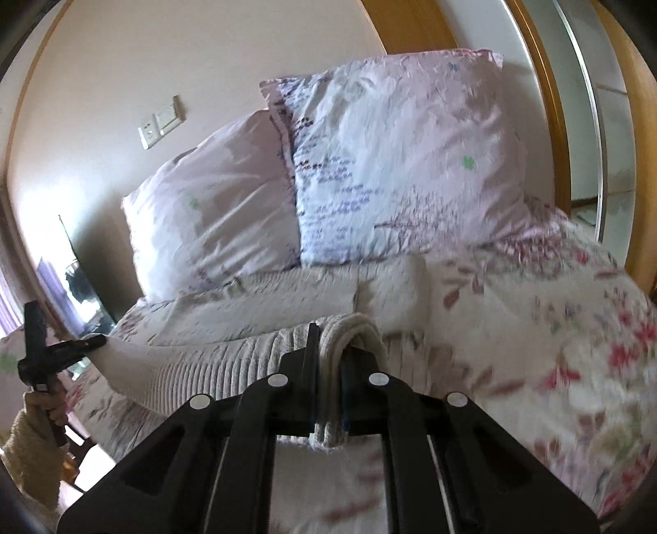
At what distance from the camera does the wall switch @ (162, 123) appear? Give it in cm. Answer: 51.0
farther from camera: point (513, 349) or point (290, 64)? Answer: point (290, 64)
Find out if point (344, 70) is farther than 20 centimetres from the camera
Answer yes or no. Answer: yes
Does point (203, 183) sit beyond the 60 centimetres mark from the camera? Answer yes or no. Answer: no
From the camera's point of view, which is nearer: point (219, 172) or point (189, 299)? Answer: point (219, 172)
